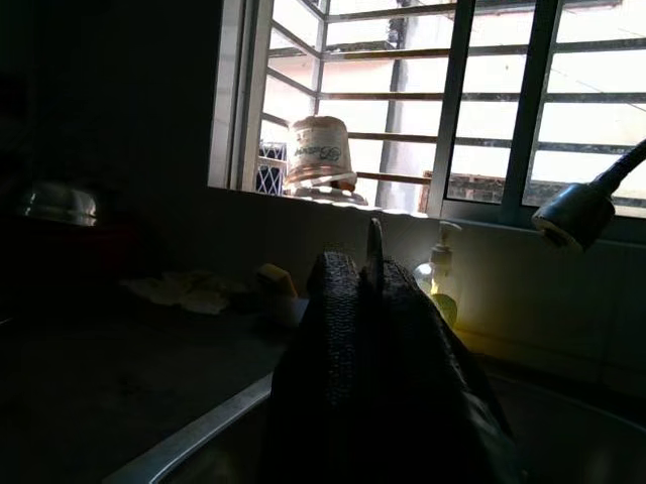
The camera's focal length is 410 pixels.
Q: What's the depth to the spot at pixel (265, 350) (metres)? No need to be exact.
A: 0.53
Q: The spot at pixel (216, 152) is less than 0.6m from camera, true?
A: No
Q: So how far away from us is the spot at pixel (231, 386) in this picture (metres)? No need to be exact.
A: 0.43
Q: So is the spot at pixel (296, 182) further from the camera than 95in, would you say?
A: No
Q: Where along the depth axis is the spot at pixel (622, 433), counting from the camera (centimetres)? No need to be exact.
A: 45
